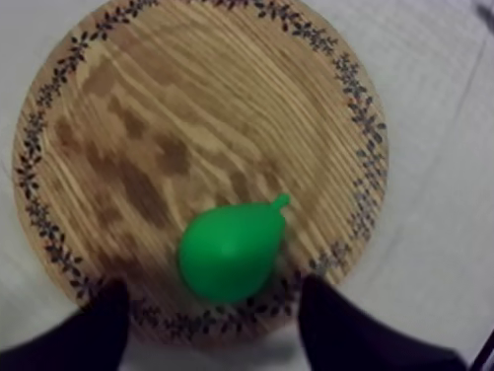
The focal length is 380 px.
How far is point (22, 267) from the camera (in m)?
0.332
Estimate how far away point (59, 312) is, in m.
0.324
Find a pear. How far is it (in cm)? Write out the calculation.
Position in the image: (230, 252)
Endpoints: (228, 206), (247, 297)
Size in pixels = sqrt((247 - 228)^2 + (297 - 206)^2) = 93 px
Physical size ≈ 6.9 cm
Depth = focal length * physical size / size in pixels = 380 * 6.9 / 93 = 28.2 cm
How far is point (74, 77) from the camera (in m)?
0.337
